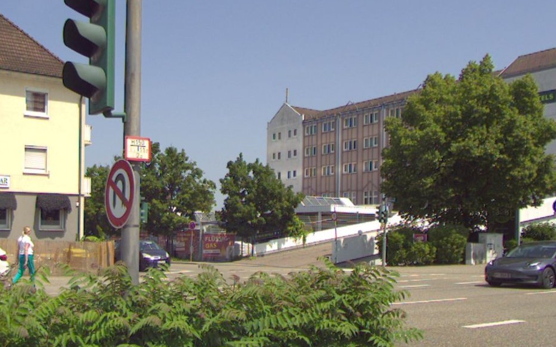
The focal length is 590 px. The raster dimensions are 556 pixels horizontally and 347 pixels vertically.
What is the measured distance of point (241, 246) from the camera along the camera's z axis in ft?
159

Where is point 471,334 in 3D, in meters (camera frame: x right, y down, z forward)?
(2.66, 2.18, 8.81)

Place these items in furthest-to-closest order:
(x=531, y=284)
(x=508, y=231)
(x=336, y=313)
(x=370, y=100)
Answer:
(x=370, y=100)
(x=508, y=231)
(x=531, y=284)
(x=336, y=313)

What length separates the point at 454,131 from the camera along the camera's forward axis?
109ft

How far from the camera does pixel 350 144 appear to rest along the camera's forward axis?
8021cm

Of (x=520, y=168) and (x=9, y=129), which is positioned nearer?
(x=9, y=129)

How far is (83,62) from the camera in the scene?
5.03m

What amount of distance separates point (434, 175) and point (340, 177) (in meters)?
47.8

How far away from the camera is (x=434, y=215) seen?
35.2 metres

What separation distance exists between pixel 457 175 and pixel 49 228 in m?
21.4

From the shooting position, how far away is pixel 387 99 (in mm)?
75905

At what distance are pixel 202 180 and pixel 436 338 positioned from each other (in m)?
41.3

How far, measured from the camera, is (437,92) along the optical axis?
35.8m

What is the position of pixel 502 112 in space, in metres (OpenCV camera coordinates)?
(11.26, -2.90, 33.37)

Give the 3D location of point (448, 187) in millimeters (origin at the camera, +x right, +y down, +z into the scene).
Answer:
(8598, 806, 32799)

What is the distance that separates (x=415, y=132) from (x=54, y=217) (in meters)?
19.4

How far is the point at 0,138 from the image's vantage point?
27.7 metres

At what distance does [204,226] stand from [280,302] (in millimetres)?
39672

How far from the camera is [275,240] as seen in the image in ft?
143

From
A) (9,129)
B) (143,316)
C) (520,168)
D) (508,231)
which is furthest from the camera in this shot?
(508,231)

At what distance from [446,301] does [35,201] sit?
2113cm

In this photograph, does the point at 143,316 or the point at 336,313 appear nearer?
the point at 143,316
